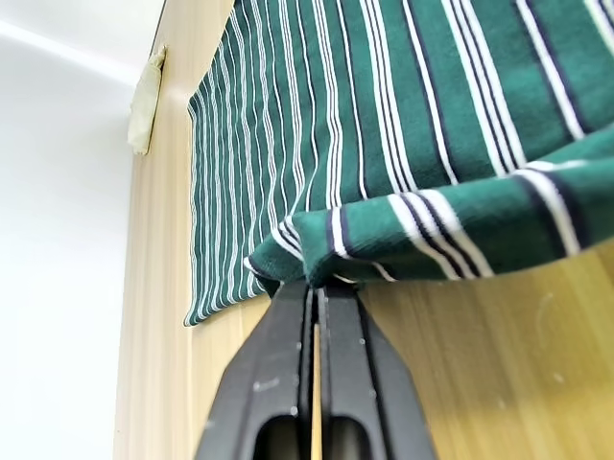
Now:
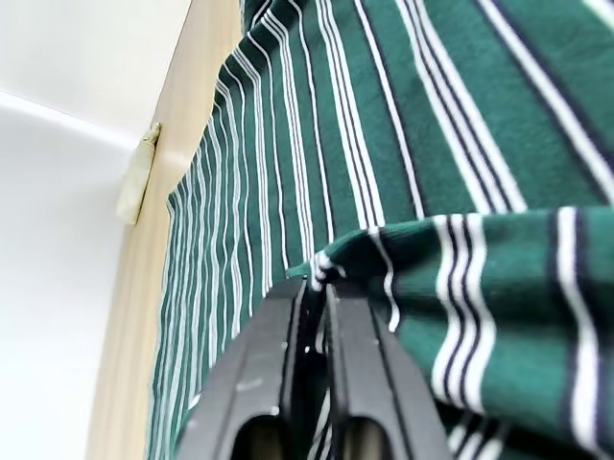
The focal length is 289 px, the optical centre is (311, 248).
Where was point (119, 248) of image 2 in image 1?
[131, 180]
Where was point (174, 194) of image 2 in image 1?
[190, 102]
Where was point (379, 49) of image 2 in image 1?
out of view
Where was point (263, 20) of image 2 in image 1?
out of view
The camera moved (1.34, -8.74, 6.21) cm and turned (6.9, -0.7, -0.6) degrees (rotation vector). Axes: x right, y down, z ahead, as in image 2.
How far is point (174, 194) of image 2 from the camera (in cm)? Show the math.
Match in image 1: (190, 102)
Lens distortion: small
Without the rotation = (190, 102) rotated by (-6.9, 0.7, 0.6) degrees = (201, 143)
Shift in y = 143 - 194 = -51 px
Pixels from centre = 143 - 248 = -105 px
Depth = (focal length * move down - pixels from centre * move ahead) / shift = (289 * (-8.74) - (-105) * 6.21) / (-51) = (-2525.86 - (-652.05)) / (-51) = -1873.81 / (-51) = 36.7 cm
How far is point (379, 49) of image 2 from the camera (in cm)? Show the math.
Match in image 1: out of view, so can't triangulate
Depth by eye ~ 12.2 cm
